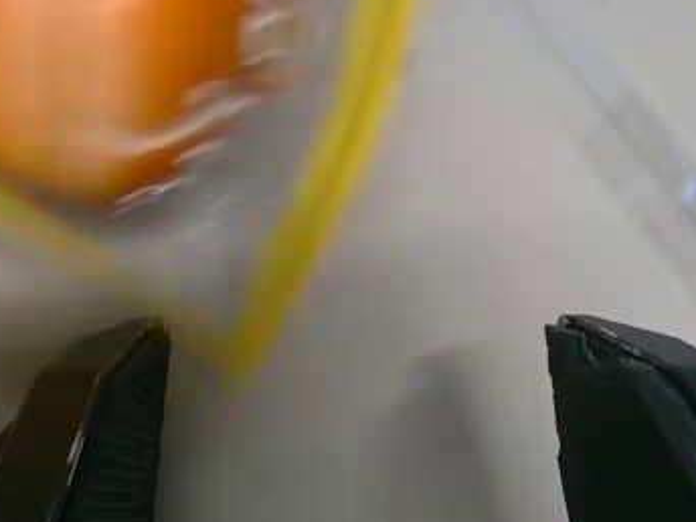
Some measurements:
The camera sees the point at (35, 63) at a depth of 8.7 centimeters.
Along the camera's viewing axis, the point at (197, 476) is 9.7 centimeters out.
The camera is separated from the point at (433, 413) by 11.9 centimeters.
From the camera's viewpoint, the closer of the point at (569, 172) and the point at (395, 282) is the point at (395, 282).
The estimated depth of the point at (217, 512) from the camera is 9.6 centimeters.
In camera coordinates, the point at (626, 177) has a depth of 20.4 centimeters.
